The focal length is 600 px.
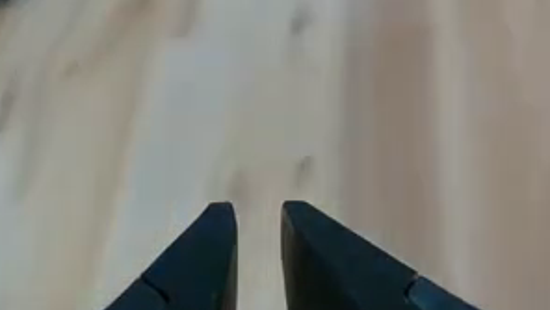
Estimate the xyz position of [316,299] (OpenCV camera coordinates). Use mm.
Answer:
(5, 20, 85)

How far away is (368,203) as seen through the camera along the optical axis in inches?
8.58

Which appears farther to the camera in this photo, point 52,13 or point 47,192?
point 52,13

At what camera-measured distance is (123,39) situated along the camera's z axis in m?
0.300

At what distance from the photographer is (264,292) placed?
0.694 feet

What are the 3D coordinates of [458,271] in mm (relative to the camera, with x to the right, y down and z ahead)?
(56, 36, 198)

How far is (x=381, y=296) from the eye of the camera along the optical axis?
7.3 centimetres

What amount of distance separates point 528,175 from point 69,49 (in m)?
0.225

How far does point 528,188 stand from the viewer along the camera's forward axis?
0.206 m

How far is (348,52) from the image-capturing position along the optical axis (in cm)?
25.4

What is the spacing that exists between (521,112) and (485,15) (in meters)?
0.047

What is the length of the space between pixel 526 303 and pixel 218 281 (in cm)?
14.2

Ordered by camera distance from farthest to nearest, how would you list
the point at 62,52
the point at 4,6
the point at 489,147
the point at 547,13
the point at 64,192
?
1. the point at 4,6
2. the point at 62,52
3. the point at 64,192
4. the point at 547,13
5. the point at 489,147

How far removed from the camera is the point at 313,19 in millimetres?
270

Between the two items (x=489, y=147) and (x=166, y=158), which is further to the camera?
(x=166, y=158)

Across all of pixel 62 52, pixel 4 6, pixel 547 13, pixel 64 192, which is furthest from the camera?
pixel 4 6

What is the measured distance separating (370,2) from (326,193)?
0.305ft

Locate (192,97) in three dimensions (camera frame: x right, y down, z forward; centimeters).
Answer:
(-3.7, -2.6, 26.7)

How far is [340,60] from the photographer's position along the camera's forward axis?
253 mm

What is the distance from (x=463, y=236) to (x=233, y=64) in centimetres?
12.3

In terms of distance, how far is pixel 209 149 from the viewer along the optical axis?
0.249 meters

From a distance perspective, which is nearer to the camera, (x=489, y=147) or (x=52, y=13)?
(x=489, y=147)

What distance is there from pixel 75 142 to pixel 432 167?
0.157m
